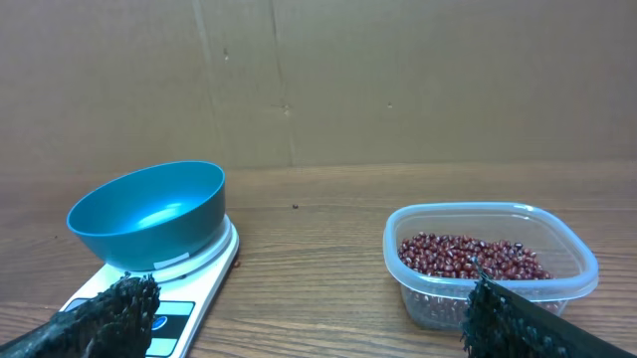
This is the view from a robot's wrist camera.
Q1. Is a rightward sweep from the image centre the one that risks meeting the white scale located at <189, 279>?
A1. no

Q2. Drag the white scale located at <189, 279> horizontally toward the nearest side edge of the frame. Which of its sides is at the back, left or right?
A2. right

